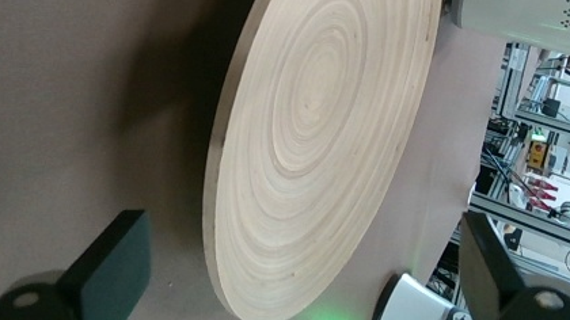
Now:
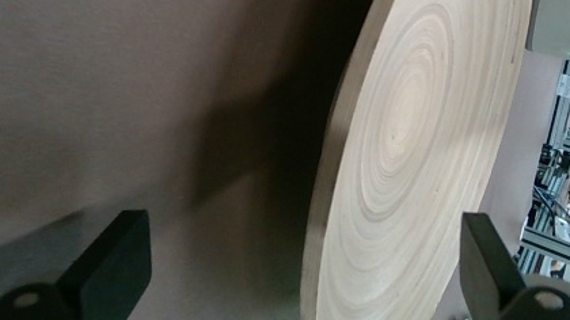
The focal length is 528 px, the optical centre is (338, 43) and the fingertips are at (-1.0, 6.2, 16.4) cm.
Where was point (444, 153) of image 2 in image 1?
[362, 121]
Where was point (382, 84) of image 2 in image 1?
[289, 61]
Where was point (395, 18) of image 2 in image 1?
[296, 5]
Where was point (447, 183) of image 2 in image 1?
[365, 147]
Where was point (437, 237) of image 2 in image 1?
[356, 194]
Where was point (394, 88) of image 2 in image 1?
[304, 64]
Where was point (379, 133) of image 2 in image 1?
[290, 102]
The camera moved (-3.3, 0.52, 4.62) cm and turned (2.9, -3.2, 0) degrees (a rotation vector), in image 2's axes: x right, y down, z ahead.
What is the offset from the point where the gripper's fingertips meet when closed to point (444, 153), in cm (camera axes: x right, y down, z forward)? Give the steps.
In image 1: (362, 121)
Lens distortion: small
Without the rotation = (362, 121) rotated by (-2.9, 3.2, 0) degrees = (392, 149)
Disparity in x = 392 − 444 = -52 px
Pixels from centre = 392 − 338 = 54 px
Depth = (focal length × move right − pixels from centre × move ahead) / disparity = (528 × (-3.3) − 54 × 4.62) / (-52) = (-1742.4 − 249.48) / (-52) = -1991.88 / (-52) = 38.3 cm
Right of the camera = (x − centre x) × depth / focal length = (444 − 338) × 38.3 / 528 = 7.7 cm
Down from the camera = (y − centre y) × depth / focal length = (153 − 43) × 38.3 / 528 = 8.0 cm
From the fingertips = (right, down, depth) − fingertips = (7.7, 8.0, 38.3) − (-1.0, 6.2, 16.4) = (8.7, 1.8, 21.9) cm
If I closed now, would that point be between the fingertips? no
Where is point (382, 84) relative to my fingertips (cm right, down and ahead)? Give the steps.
In image 1: (289, 61)
Lens distortion: small
Without the rotation = (289, 61) rotated by (-2.9, 3.2, 0) degrees = (319, 88)
Disparity in x = 319 − 382 = -63 px
Pixels from centre = 319 − 338 = -19 px
Depth = (focal length × move right − pixels from centre × move ahead) / disparity = (528 × (-3.3) − (-19) × 4.62) / (-63) = (-1742.4 − (-87.78)) / (-63) = -1654.62 / (-63) = 26.3 cm
Right of the camera = (x − centre x) × depth / focal length = (382 − 338) × 26.3 / 528 = 2.2 cm
Down from the camera = (y − centre y) × depth / focal length = (84 − 43) × 26.3 / 528 = 2.0 cm
From the fingertips = (right, down, depth) − fingertips = (2.2, 2.0, 26.3) − (-1.0, 6.2, 16.4) = (3.2, -4.2, 9.9) cm
If I closed now, would that point be between the fingertips? no
